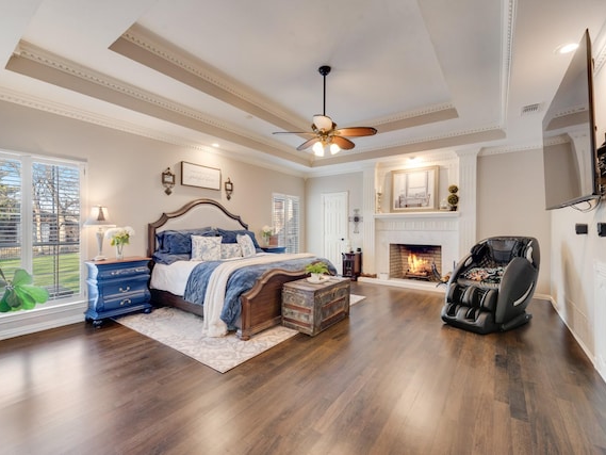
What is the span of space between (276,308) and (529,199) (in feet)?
15.9

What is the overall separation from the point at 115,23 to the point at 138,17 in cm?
22

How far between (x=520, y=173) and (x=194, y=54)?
5572mm

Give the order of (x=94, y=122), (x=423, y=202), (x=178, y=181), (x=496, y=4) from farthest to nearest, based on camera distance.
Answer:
(x=423, y=202), (x=178, y=181), (x=94, y=122), (x=496, y=4)

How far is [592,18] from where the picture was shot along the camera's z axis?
2.11m

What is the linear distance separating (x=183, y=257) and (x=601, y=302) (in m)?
4.84

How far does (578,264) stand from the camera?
326 cm

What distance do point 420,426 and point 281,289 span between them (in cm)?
216

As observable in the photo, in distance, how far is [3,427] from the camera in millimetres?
1832

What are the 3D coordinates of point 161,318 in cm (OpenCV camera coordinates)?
(-193, 123, 393)

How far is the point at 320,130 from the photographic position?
3560 millimetres

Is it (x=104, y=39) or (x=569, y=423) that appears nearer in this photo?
(x=569, y=423)

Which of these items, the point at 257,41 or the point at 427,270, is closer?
the point at 257,41

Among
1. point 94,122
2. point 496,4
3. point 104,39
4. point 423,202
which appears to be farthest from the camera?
point 423,202

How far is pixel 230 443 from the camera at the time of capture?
170 centimetres

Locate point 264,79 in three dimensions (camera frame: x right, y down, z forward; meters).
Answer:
(-0.50, -1.93, 3.77)

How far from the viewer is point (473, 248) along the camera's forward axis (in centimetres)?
433

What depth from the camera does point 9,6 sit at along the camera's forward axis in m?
2.05

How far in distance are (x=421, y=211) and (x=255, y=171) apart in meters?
3.68

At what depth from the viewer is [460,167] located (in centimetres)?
558

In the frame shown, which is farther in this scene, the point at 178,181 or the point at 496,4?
the point at 178,181

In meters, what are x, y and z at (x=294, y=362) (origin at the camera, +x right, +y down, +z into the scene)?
(-0.08, 1.27, 2.71)

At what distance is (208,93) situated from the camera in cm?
372
